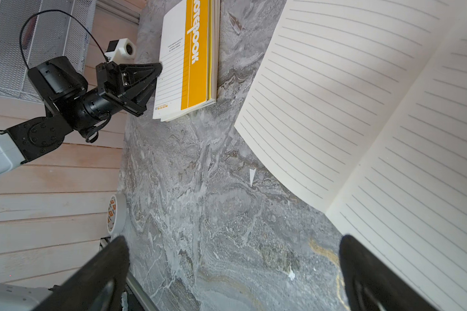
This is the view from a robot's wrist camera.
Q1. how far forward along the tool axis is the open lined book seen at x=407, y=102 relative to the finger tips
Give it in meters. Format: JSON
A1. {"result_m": 0.081}

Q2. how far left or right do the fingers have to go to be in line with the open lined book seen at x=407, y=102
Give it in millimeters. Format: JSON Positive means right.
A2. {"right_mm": 120}

